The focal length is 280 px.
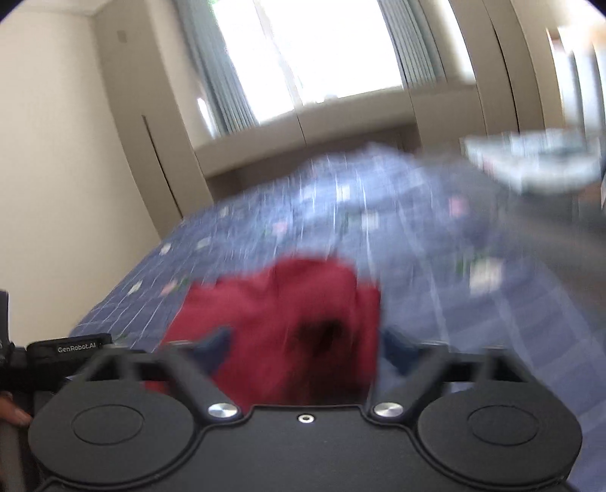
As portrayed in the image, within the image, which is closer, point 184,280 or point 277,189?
point 184,280

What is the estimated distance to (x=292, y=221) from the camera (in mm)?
702

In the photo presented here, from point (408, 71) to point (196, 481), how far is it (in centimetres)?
227.8

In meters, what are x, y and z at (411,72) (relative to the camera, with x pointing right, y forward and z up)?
(0.776, 1.637, 1.377)

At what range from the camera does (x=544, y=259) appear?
1.020 ft

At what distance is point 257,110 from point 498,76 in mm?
1777

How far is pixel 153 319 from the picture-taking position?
46.5 centimetres

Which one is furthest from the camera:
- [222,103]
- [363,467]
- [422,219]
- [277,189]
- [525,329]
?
[222,103]

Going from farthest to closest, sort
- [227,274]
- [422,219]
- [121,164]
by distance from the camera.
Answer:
1. [121,164]
2. [227,274]
3. [422,219]

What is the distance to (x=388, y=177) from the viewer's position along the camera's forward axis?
0.750m

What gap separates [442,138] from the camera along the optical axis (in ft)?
4.777

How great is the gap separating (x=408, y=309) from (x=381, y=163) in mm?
740

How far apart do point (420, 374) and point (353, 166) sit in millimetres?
997

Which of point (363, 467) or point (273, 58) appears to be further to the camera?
point (273, 58)

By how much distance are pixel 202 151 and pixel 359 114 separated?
0.996 meters

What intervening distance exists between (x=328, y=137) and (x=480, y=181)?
1198 millimetres

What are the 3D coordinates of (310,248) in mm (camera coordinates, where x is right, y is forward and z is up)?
(8, 505, 22)

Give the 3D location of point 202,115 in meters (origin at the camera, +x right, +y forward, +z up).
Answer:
(-0.764, 1.792, 1.071)

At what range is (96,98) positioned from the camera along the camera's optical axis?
132.7 centimetres

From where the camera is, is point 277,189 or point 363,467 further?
point 277,189

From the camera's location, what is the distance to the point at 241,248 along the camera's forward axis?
661 millimetres

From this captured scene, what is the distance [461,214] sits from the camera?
42.4cm

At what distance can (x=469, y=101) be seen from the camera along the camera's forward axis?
1.319m
